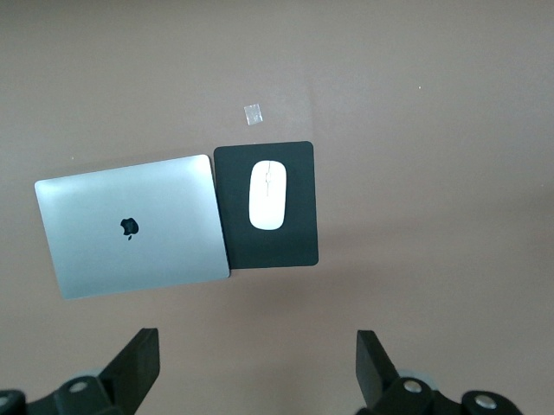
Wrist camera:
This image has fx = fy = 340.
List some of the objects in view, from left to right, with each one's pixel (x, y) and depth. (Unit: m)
- silver laptop: [148, 226], 0.556 m
- clear tape piece: [253, 113], 0.537 m
- white computer mouse: [267, 188], 0.539 m
- black mouse pad: [295, 243], 0.563 m

